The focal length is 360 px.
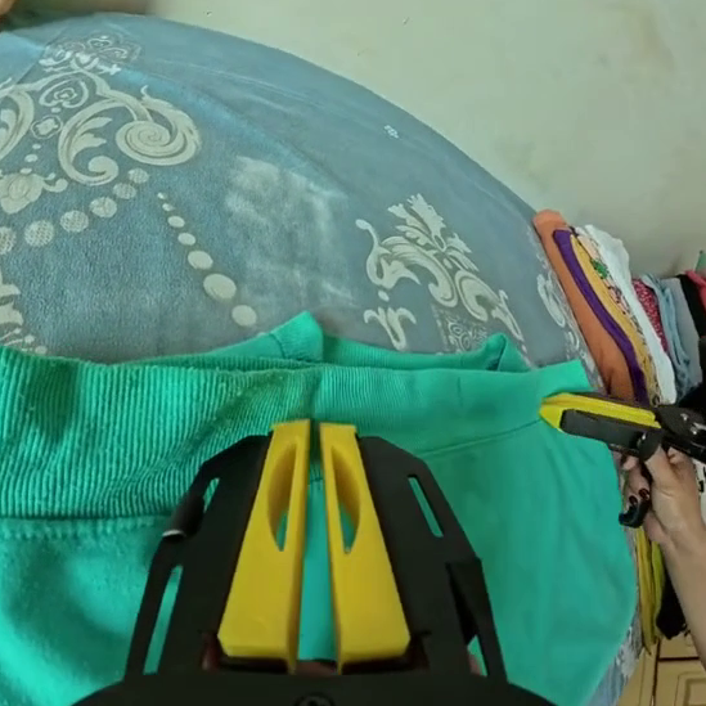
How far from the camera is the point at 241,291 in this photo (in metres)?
0.262

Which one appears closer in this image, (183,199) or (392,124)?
(183,199)

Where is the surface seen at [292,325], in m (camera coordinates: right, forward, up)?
(-0.041, 0.250, 0.019)

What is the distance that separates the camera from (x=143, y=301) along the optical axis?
21.4 cm

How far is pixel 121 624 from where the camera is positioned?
10.0 cm

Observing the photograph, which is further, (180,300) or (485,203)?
(485,203)

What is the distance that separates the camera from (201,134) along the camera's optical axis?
0.319m

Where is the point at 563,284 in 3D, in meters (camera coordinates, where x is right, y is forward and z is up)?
(0.500, 0.792, 0.181)

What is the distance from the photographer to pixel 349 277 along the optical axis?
34.0 centimetres

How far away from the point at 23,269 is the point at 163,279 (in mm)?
99

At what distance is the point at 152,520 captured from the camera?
135mm

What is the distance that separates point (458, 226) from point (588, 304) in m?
0.429

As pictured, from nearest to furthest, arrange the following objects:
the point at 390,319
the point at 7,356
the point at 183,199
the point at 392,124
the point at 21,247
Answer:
the point at 7,356, the point at 21,247, the point at 183,199, the point at 390,319, the point at 392,124

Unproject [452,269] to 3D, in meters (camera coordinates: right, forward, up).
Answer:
(0.130, 0.471, 0.113)

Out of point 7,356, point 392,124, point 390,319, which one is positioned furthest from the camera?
point 392,124

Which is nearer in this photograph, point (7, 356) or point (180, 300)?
point (7, 356)

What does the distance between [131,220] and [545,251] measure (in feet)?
2.954

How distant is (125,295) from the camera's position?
20.8cm

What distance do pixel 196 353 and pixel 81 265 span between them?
0.336ft

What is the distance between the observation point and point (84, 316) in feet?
0.610

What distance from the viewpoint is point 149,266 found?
0.227m

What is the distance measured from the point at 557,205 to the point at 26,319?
1.266m

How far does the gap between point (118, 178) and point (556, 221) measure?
942 mm
